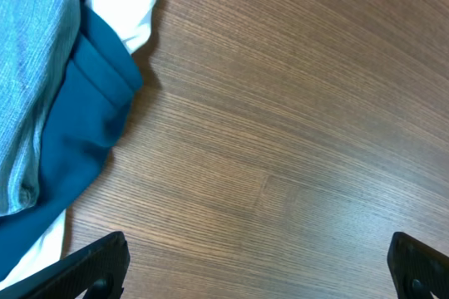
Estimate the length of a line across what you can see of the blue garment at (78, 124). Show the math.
Physical size ≈ 17.9 cm
Opposite edges: (27, 249), (116, 34)
Size in the image = √((116 − 27)² + (249 − 34)²) = 233 px
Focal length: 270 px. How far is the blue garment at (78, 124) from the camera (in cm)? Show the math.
Distance from the camera = focal length × physical size ÷ size in the image = 270 × 17.9 ÷ 233 = 20.7 cm
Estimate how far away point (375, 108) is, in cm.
30.5
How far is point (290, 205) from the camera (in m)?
0.286
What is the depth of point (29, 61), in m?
0.177
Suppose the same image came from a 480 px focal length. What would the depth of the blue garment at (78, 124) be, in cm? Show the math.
Distance from the camera = focal length × physical size ÷ size in the image = 480 × 17.9 ÷ 233 = 36.9 cm
